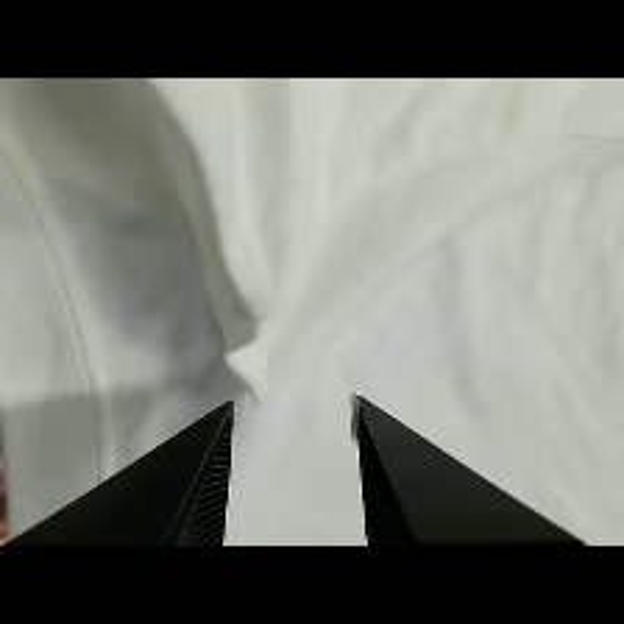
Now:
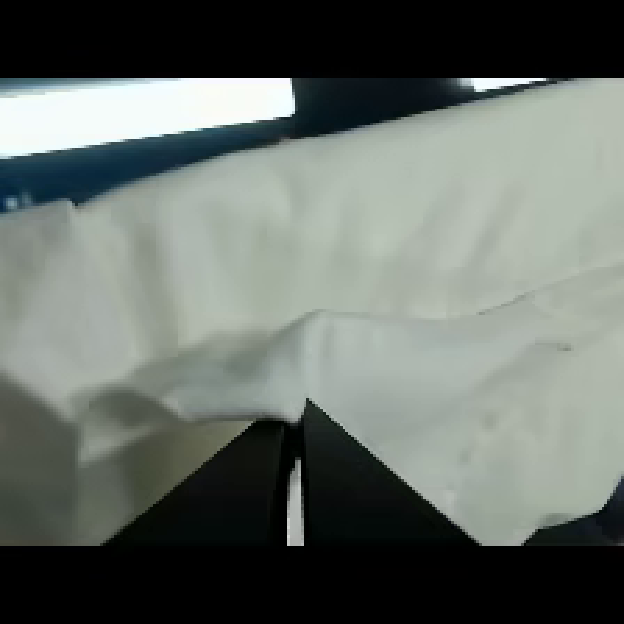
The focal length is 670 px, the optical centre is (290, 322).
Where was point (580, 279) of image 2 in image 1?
out of view
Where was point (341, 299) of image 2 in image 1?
[445, 167]
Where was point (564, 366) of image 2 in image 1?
out of view
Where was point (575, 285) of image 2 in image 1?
out of view
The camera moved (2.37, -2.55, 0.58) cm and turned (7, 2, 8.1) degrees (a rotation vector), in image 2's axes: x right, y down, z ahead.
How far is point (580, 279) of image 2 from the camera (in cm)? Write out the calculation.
Same point in image 1: out of view, so can't triangulate
Depth by eye ≈ 32.9 cm
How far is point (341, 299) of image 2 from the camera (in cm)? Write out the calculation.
Same point in image 1: (445, 167)
Lens distortion: small
Corrected for the turn = (445, 167) rotated by (-7, -2, -8.1) degrees = (401, 234)
Parallax in y = 234 - 299 = -65 px
Pixels from centre = 234 - 322 = -88 px
Depth = (focal length * move down - pixels from centre * move ahead) / parallax = (670 * (-2.55) - (-88) * 0.58) / (-65) = (-1708.5 - (-51.04)) / (-65) = -1657.46 / (-65) = 25.5 cm
